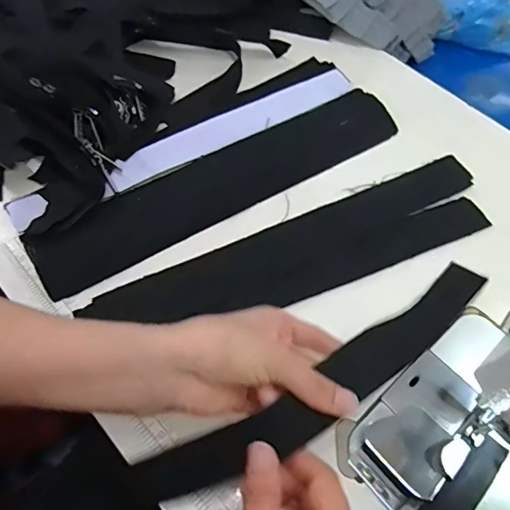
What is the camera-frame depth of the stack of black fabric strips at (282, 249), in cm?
44.8
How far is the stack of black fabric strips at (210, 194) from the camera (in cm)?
48.2
